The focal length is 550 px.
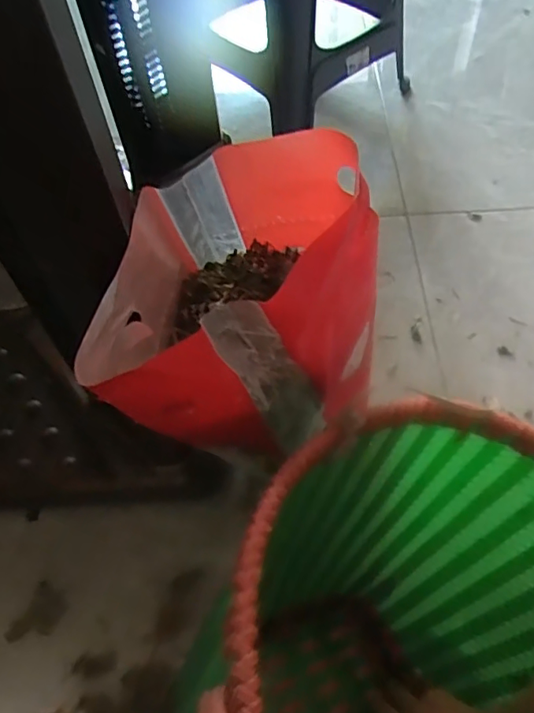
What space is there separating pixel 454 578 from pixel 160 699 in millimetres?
327

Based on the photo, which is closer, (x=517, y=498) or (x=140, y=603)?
(x=517, y=498)

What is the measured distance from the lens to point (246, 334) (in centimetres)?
36.5

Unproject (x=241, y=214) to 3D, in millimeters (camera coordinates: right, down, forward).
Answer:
(-21, -114, 447)

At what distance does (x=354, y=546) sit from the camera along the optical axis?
0.52 meters

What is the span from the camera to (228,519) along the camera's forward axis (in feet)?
2.19

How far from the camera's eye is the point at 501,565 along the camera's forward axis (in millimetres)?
479

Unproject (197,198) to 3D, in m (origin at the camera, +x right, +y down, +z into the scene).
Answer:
(-0.051, -0.116, 0.405)

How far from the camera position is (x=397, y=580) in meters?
0.55

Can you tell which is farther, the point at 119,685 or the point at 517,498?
the point at 119,685

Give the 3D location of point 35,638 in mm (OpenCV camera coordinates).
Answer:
(-255, 311, 611)

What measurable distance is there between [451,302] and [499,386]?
15.6cm

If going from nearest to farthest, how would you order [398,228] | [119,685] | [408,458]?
[408,458], [119,685], [398,228]

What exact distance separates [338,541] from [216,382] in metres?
0.23

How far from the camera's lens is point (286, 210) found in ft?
1.43

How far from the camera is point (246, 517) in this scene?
667 mm

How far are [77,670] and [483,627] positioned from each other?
1.370 feet

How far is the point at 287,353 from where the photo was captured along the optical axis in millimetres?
378

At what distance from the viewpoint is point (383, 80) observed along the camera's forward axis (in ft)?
3.46

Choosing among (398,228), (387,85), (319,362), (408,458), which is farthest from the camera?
(387,85)

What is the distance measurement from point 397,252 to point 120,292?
63.8 cm

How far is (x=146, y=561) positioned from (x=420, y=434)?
385 millimetres

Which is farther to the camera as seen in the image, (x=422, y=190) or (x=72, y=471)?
(x=422, y=190)
